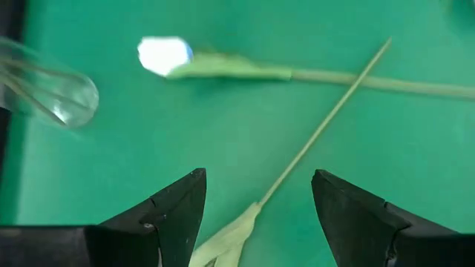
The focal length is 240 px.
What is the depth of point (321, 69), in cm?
22.3
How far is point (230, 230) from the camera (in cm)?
19.9
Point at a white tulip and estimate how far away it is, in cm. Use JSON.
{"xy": [165, 53], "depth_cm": 21.9}
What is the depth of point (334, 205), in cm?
8.8
